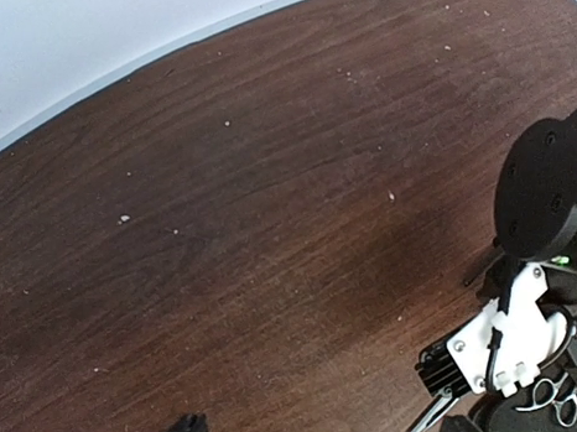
### Point (154, 355) or point (442, 9), which one's closer?
(A) point (154, 355) (B) point (442, 9)
(A)

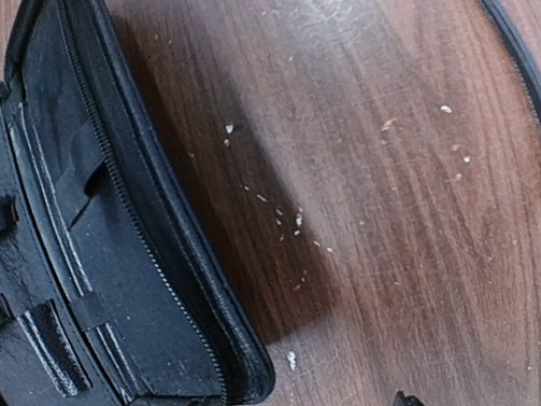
### Point (32, 45) or point (426, 237), which one's closer?
(A) point (32, 45) (B) point (426, 237)
(B)

